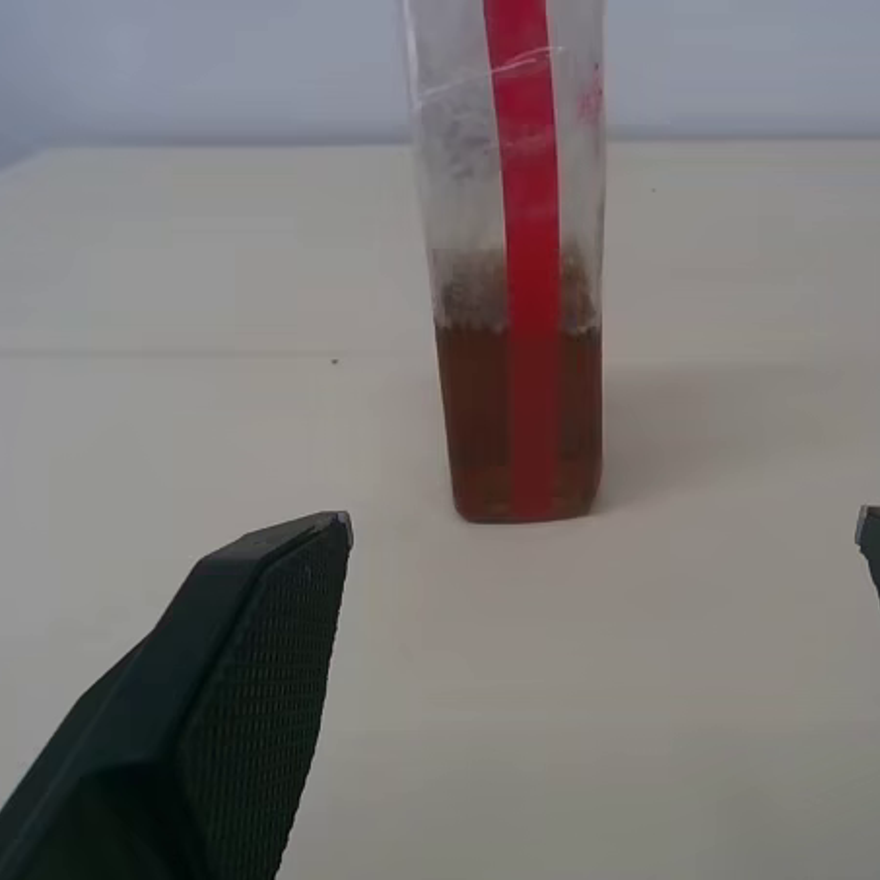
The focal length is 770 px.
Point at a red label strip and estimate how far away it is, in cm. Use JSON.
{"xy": [517, 30], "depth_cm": 15.4}
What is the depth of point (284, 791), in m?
0.07
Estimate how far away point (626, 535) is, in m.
0.20
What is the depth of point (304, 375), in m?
0.28
